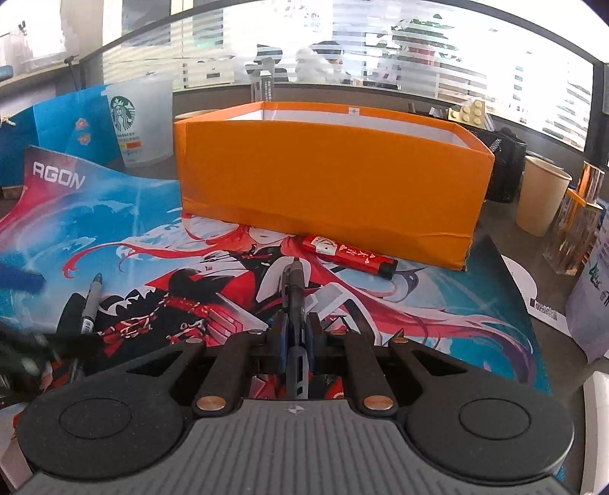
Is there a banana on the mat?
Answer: No, there isn't.
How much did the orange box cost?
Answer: I can't tell its price from the photo.
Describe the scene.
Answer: A dark gripper reaches over a desk covered by a colourful mat with an anime-style, red-haired character. An open orange box stands on the mat near a red tube and pens, with bags, cups and other items around the edges. Behind them is a curved glossy surface reflecting bright window blinds.
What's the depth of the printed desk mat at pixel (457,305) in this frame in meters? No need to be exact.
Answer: 0.18 meters
